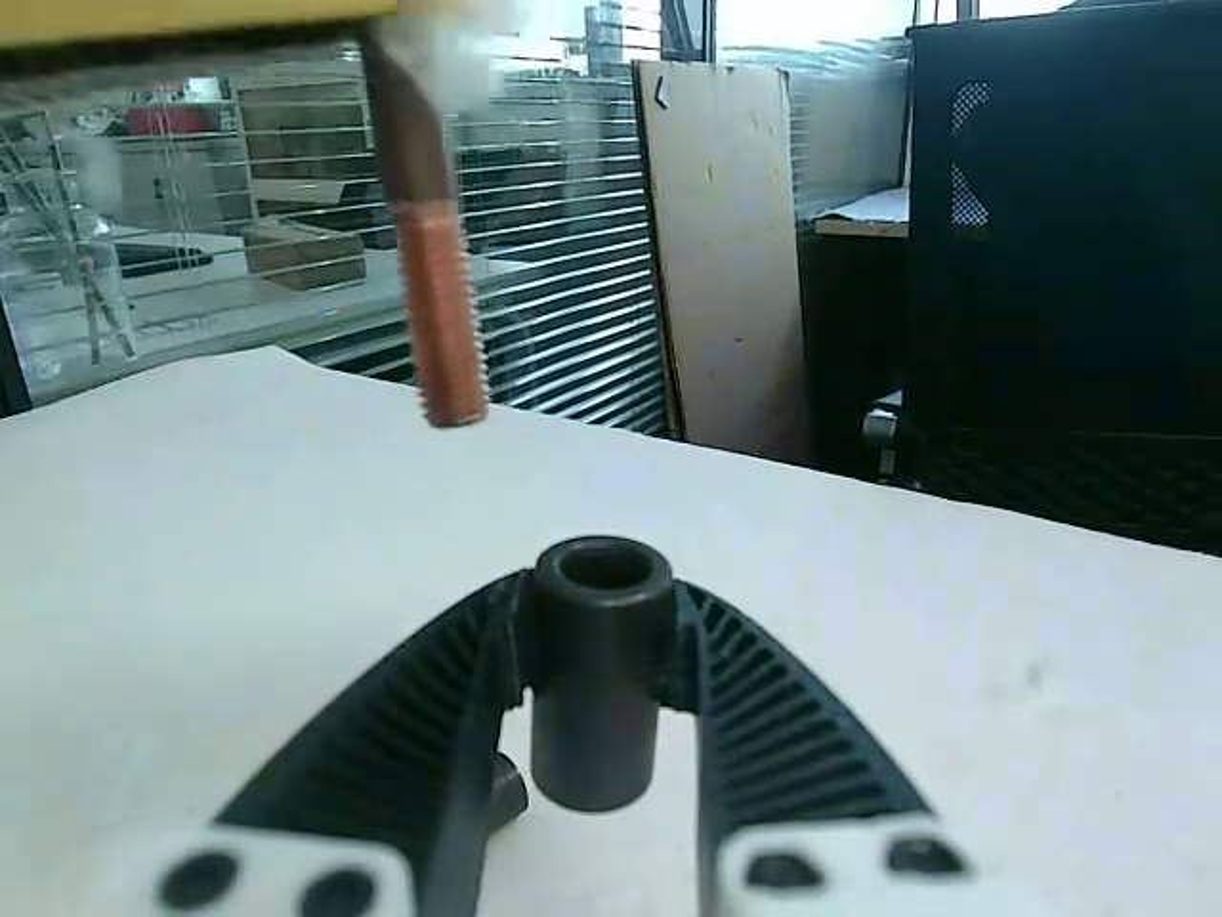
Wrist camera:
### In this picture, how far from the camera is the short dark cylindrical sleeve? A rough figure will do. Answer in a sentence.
Its depth is about 0.12 m.

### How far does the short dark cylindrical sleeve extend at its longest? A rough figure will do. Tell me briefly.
Around 0.04 m, longest side.

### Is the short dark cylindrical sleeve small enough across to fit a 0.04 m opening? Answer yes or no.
yes

